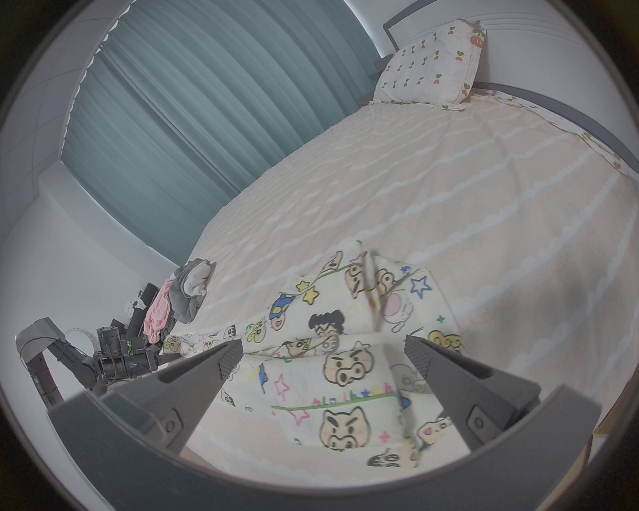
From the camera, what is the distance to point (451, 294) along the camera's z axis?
0.495 feet

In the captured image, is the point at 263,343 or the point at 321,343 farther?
the point at 263,343

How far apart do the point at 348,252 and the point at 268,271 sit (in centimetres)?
20.7

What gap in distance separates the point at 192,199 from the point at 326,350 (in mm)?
2016

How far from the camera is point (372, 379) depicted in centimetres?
12.1

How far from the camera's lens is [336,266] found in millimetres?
215

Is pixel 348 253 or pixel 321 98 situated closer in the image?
pixel 348 253

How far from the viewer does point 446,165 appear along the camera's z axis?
9.51 inches

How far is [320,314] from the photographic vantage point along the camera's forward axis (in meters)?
0.195

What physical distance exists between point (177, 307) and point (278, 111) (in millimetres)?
1447

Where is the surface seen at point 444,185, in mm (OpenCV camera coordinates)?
(198, -111, 224)

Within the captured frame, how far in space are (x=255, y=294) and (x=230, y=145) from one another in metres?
1.485

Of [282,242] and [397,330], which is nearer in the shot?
[397,330]

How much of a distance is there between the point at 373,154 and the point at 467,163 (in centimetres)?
24.5

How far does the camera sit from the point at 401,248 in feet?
0.712

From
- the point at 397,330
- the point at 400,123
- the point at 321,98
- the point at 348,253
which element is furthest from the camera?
the point at 321,98

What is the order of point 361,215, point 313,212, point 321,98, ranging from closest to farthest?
point 361,215 < point 313,212 < point 321,98

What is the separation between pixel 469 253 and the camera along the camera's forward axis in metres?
0.159

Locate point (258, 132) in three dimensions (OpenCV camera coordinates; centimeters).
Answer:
(-49.6, -100.9, 118.6)

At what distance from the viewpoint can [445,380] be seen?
52mm

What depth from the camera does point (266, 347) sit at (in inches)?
8.58

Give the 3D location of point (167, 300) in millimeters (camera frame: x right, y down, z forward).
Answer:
(-661, 192, 589)

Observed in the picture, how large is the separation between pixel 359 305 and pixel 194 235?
2.312 metres
